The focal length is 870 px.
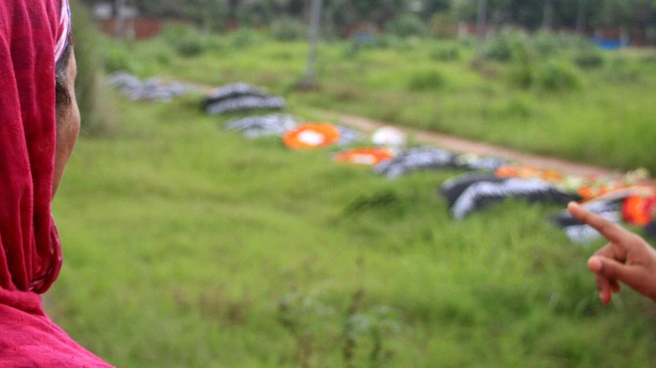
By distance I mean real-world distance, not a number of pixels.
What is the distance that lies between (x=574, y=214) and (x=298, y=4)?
4028cm

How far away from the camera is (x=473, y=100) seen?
1511 cm

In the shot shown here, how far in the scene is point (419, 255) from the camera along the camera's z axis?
5864 mm

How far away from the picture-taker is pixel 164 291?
15.5ft

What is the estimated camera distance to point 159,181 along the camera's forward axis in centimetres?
784

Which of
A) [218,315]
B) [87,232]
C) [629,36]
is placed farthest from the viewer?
[629,36]

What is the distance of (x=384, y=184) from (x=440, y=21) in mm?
34418

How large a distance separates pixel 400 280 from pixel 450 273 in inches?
13.4

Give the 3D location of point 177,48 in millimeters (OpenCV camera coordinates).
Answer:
(-4741, -4288, 27200)

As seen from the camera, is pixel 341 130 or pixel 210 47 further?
pixel 210 47

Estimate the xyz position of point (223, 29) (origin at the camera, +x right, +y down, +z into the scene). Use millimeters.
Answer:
(-4402, -6497, 36370)

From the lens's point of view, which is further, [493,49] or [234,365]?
[493,49]

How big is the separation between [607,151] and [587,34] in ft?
102

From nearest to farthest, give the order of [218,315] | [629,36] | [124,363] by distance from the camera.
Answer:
[124,363]
[218,315]
[629,36]

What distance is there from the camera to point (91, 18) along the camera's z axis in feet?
33.5

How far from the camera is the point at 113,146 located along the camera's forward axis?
9.54 metres

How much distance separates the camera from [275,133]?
36.8 ft

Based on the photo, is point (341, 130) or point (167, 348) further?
point (341, 130)

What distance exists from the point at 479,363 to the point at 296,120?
903 centimetres

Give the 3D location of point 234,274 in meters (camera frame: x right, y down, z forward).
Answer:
(-0.55, 0.53, 5.15)

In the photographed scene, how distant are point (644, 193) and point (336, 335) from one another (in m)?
3.94

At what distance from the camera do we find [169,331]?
4.10m

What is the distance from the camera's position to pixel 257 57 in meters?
25.2
